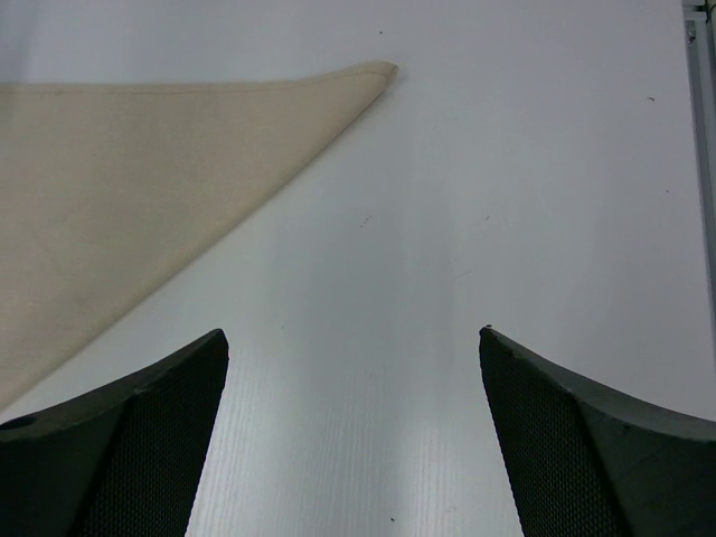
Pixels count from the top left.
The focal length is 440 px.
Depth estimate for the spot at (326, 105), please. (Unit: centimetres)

Estimated at 40.9 cm.

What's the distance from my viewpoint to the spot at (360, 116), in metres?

The depth is 0.406 m.

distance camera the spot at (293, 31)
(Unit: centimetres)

43.4 cm or so.

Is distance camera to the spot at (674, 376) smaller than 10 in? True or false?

False

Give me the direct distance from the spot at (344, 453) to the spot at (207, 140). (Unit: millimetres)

About 303 mm, straight-line.

